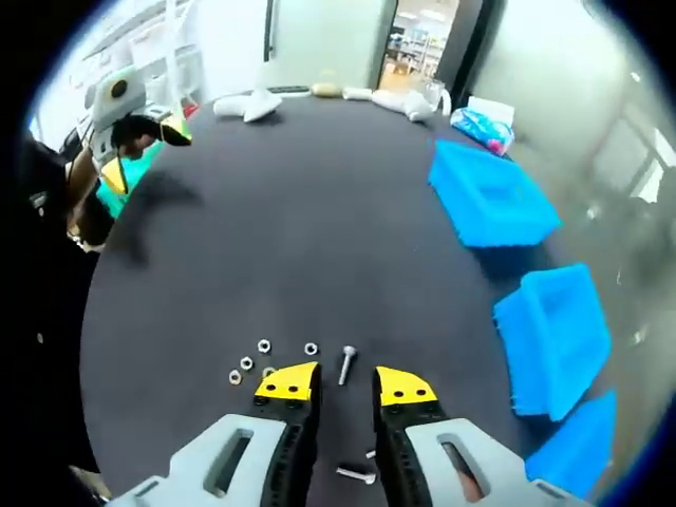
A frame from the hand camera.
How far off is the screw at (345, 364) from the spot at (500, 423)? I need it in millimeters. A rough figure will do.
145 mm
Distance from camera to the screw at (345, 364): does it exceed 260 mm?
no
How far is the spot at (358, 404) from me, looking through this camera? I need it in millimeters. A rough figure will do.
122 mm
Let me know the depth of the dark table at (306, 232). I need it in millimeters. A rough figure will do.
185 mm
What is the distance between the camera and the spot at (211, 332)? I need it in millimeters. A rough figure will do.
130 mm
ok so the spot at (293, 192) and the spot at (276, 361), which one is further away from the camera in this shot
the spot at (293, 192)
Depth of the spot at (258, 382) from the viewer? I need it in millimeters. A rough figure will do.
119 mm
